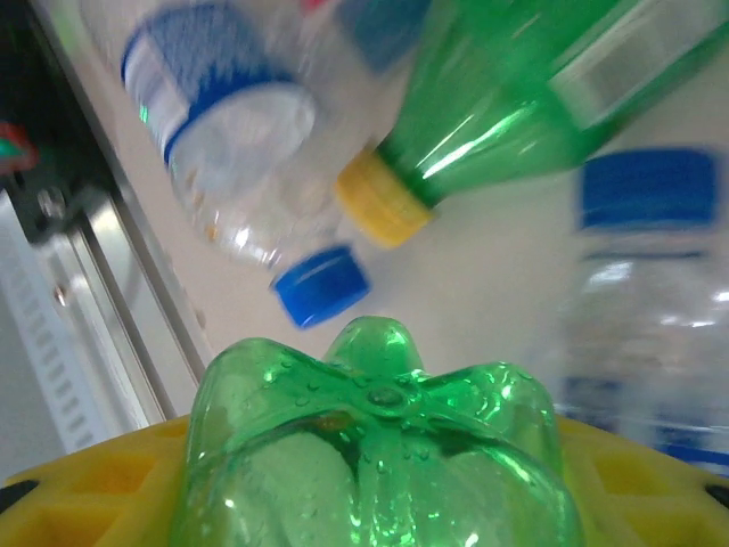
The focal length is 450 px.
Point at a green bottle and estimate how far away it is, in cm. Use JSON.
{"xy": [347, 449], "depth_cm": 6.0}
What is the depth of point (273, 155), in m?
0.151
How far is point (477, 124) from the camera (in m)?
0.112
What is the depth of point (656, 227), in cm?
10.6
